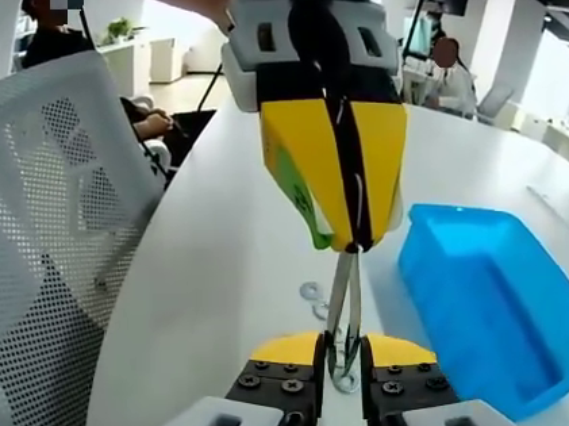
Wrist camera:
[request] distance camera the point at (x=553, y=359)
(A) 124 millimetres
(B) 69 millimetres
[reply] (A)
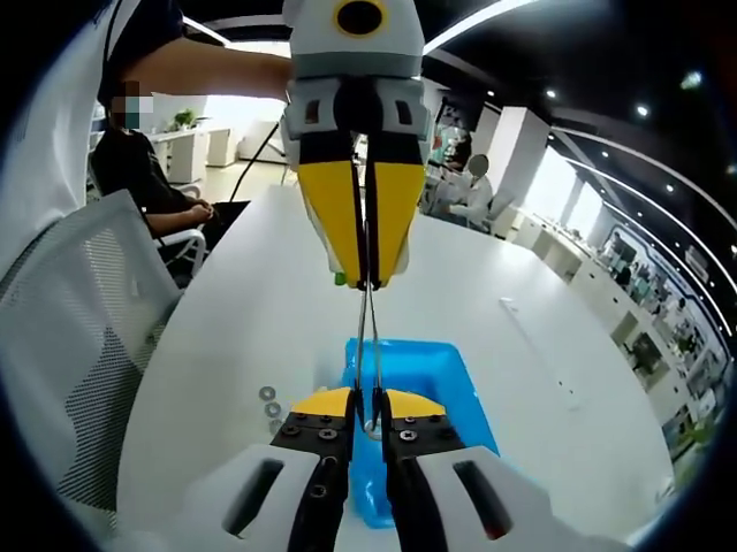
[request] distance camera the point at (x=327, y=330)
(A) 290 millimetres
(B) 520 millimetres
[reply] (A)
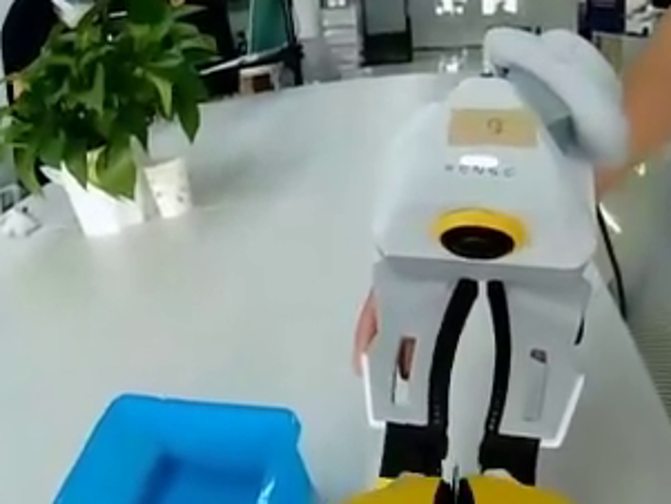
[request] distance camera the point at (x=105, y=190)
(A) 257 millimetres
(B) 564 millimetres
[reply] (B)
